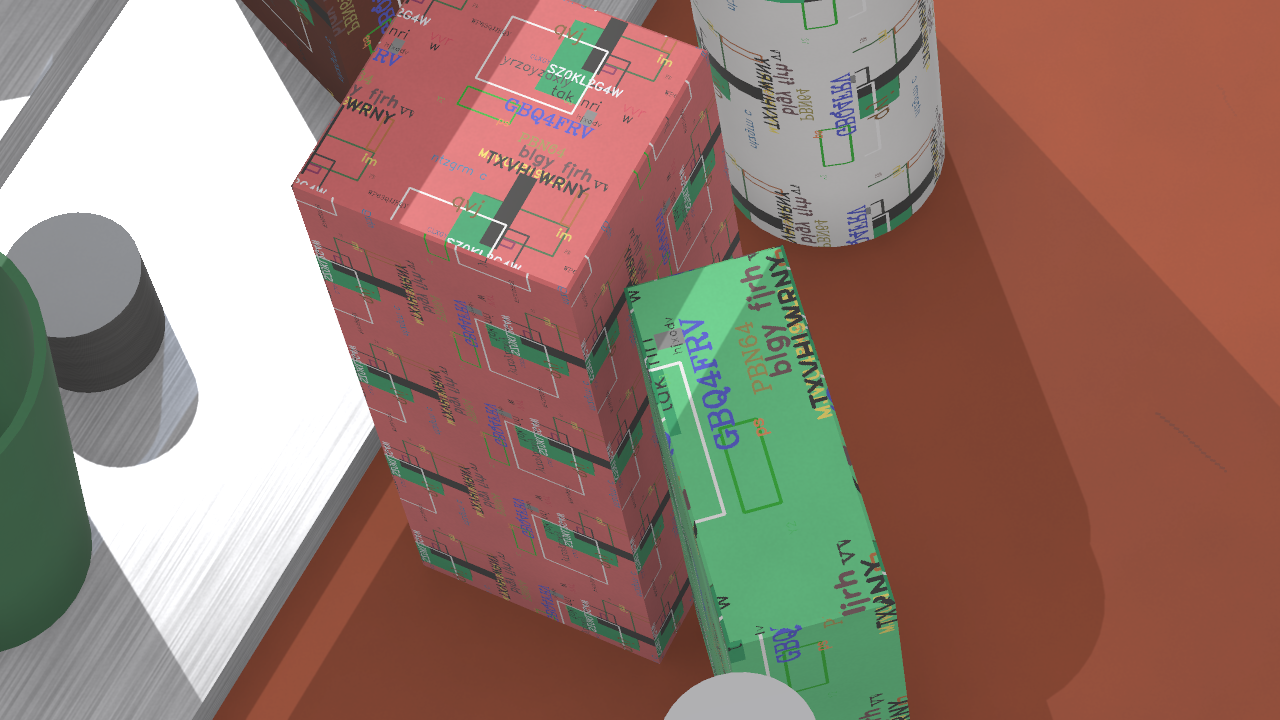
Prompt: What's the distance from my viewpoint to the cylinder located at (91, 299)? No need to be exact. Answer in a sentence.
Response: The range from the camera to the cylinder located at (91, 299) is 44 in.

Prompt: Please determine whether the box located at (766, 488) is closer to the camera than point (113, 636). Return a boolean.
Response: true

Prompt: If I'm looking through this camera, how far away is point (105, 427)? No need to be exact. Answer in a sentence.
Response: Point (105, 427) appears at a camera distance of 45 in.

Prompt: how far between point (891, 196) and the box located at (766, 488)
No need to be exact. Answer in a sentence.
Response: The distance from point (891, 196) to the box located at (766, 488) is 9 in.

